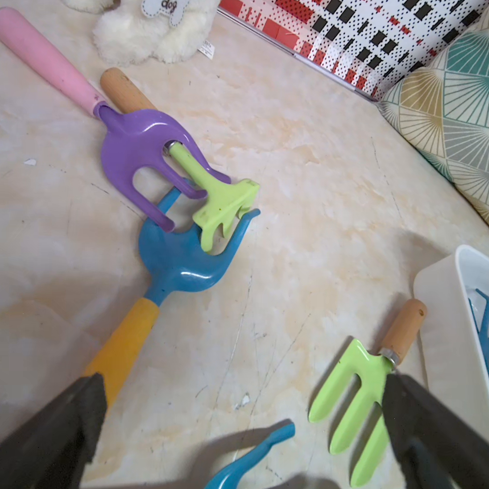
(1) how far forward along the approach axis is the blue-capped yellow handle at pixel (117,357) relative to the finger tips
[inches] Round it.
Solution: 2 in
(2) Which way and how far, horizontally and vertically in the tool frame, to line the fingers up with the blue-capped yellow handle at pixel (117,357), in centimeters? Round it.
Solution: left 7 cm and down 5 cm
